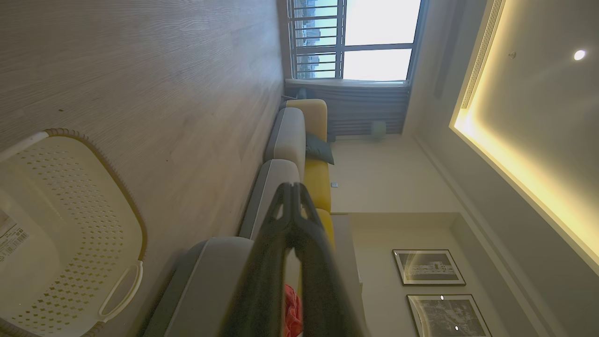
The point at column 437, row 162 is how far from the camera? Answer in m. 3.742 metres from the camera.
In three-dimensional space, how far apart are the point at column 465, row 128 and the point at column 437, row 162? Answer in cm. roughly 65.4 centimetres
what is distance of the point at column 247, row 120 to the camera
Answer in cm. About 173.6 centimetres from the camera.
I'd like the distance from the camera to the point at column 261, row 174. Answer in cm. About 185.9 centimetres.
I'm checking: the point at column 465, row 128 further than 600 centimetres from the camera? no
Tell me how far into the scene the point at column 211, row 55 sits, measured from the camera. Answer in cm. 114.3 centimetres.
